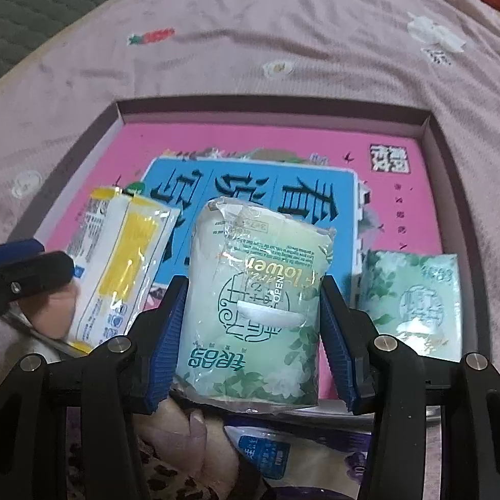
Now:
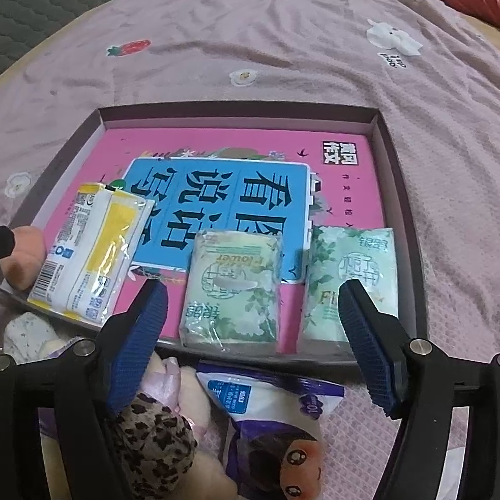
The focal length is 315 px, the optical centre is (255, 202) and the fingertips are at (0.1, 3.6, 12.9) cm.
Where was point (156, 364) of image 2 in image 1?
[178, 422]
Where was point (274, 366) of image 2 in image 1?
[316, 420]
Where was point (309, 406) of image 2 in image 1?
[357, 468]
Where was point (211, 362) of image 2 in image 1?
[243, 414]
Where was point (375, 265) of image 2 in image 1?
[439, 301]
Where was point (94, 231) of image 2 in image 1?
[108, 246]
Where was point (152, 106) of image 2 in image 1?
[176, 98]
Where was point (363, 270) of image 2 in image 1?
[427, 307]
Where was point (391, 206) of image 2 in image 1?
[448, 223]
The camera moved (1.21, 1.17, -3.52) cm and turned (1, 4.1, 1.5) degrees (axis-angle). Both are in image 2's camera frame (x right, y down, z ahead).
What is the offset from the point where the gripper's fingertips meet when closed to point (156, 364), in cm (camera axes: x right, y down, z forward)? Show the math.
Same point in image 1: (178, 422)
Lens distortion: too large to triangulate
Depth: about 13.2 cm
Right of the camera: about -4.7 cm
Down from the camera: about 7.8 cm
From the fingertips = (right, down, depth) - fingertips = (-4.7, 7.8, 13.2) - (0.1, 3.6, 12.9) = (-4.8, 4.2, 0.3) cm
Between the fingers? no
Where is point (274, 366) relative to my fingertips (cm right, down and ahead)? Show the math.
Same point in image 1: (316, 420)
Lens distortion: too large to triangulate
Depth: about 14.7 cm
Right of the camera: about 1.0 cm
Down from the camera: about 8.5 cm
From the fingertips = (right, down, depth) - fingertips = (1.0, 8.5, 14.7) - (0.1, 3.6, 12.9) = (0.9, 4.9, 1.8) cm
Between the fingers? no
